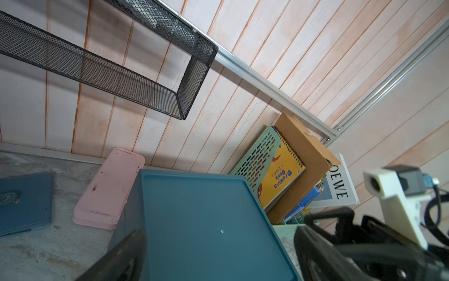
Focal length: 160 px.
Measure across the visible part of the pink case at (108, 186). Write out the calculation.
True span ≈ 19.3 cm
Endpoints: (91, 226), (125, 149)
Apparent span = sqrt((125 - 91)^2 + (226 - 149)^2) = 84 px
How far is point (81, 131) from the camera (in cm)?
39.7
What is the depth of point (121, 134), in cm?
43.5
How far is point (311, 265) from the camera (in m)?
0.08
